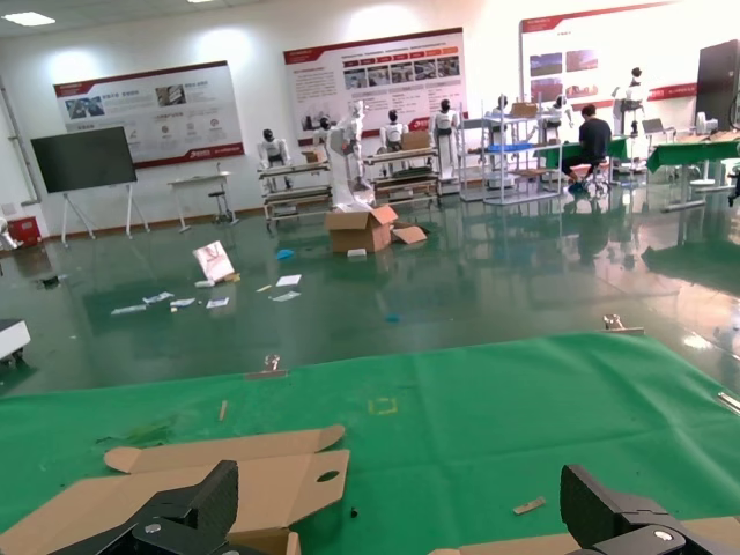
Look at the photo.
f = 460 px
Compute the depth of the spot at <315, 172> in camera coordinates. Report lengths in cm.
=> approx. 663.3 centimeters
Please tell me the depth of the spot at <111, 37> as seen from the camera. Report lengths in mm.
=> approx. 5998 millimeters
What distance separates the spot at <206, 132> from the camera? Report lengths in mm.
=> approx. 6469 millimeters
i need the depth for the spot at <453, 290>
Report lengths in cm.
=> approx. 340.6 centimeters
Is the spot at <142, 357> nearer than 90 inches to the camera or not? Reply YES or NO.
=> NO
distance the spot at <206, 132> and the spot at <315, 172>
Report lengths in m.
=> approx. 1.647 meters
